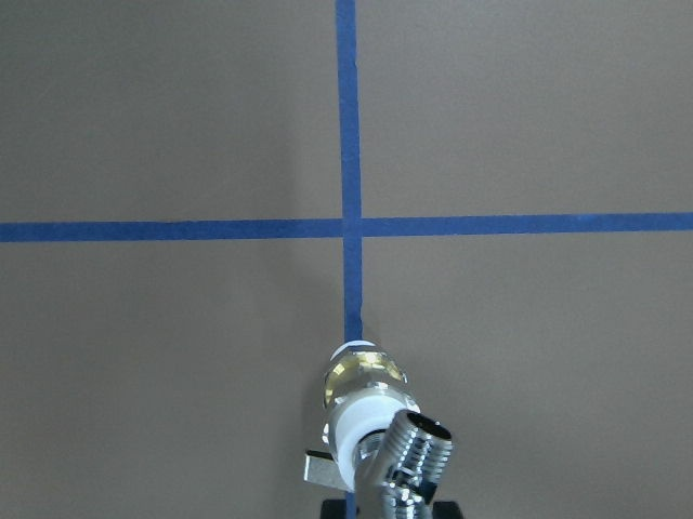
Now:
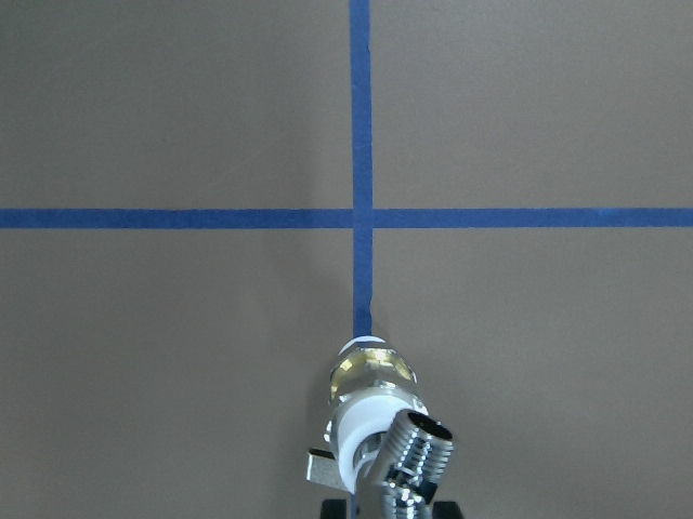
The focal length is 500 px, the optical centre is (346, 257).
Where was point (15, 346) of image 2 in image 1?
[14, 357]
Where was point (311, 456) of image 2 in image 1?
[308, 457]
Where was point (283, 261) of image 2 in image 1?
[275, 269]
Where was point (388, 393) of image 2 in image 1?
[381, 393]
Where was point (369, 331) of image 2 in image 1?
[360, 335]
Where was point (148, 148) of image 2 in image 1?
[142, 162]
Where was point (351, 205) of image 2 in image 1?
[340, 215]
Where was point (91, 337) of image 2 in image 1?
[89, 347]
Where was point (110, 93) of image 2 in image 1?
[104, 109]
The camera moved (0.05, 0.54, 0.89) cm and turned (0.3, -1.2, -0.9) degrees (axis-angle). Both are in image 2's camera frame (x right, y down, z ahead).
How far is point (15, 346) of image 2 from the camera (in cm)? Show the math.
Same point in image 1: (14, 357)
Lens distortion: small
Corrected for the turn = (14, 357) rotated by (-0.3, 1.2, 0.9) degrees = (27, 353)
Parallax in x = 27 - 15 = 12 px
Pixels from centre = 27 - 346 = -319 px
Depth = (focal length * move right - pixels from centre * move ahead) / parallax = (500 * 0.05 - (-319) * 0.89) / 12 = (25 - (-283.91)) / 12 = 308.91 / 12 = 25.7 cm
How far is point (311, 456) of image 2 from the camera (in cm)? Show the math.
Same point in image 1: (308, 457)
Lens distortion: small
Corrected for the turn = (308, 457) rotated by (-0.3, 1.2, 0.9) degrees = (315, 459)
Parallax in x = 315 - 311 = 4 px, too small to triangulate
Depth by eye: about 21.3 cm
